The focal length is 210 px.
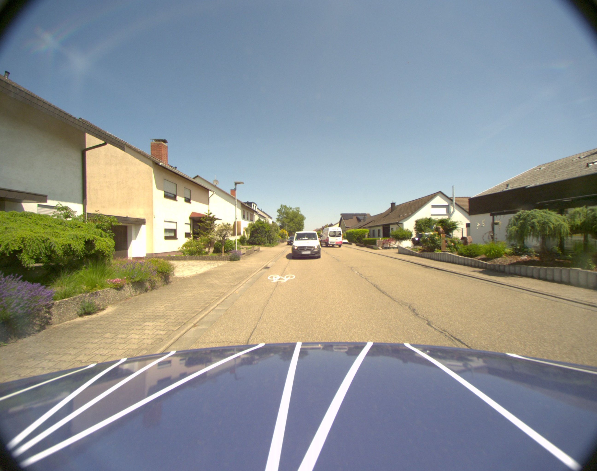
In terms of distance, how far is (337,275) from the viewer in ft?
27.8

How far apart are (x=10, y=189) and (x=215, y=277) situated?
7168 mm

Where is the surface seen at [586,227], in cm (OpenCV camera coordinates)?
(954, -36, 697)

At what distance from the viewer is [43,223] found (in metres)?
5.67

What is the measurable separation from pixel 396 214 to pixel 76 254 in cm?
3480

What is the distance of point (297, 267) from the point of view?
1100cm

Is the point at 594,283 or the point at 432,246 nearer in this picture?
the point at 594,283

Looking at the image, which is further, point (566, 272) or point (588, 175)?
point (588, 175)

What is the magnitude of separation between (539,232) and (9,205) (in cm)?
1718

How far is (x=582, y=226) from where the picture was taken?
708 centimetres

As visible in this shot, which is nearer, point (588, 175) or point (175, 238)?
point (588, 175)

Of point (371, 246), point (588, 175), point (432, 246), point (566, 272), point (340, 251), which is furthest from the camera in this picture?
point (371, 246)

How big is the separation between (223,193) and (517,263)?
31425mm

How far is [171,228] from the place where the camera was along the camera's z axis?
14690 millimetres

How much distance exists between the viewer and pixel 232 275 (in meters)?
8.65

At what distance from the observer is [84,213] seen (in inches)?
365

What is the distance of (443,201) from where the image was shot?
1033 inches

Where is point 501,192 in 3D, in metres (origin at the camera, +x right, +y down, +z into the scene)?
(13.27, -2.95, 13.76)

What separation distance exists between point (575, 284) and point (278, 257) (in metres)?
14.0

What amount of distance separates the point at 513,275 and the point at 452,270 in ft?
6.94

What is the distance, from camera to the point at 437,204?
86.1 feet

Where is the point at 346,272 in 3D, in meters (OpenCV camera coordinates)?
(2.04, 1.51, 9.15)

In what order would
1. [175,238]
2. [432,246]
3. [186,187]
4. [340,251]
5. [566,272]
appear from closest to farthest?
[566,272]
[432,246]
[175,238]
[186,187]
[340,251]
